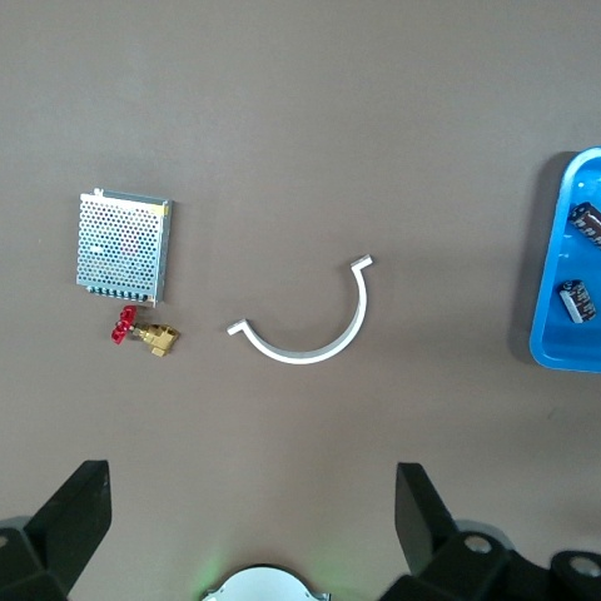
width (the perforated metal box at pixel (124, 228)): 10.4 centimeters
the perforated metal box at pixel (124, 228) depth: 57.1 centimeters
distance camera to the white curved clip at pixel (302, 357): 61.8 centimeters
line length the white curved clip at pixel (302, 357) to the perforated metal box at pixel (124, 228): 26.7 centimeters
